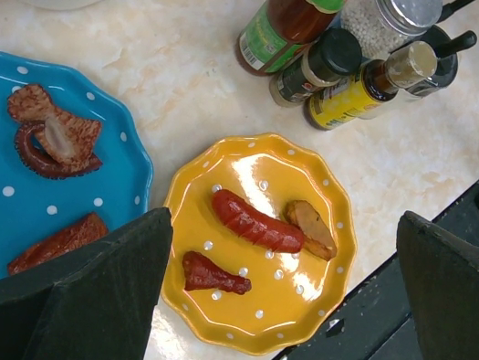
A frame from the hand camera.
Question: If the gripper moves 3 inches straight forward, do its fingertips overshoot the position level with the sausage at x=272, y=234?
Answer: no

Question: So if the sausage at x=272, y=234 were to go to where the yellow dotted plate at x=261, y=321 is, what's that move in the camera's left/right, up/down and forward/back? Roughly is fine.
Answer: left by 0 inches / down by 3 inches / forward by 1 inch

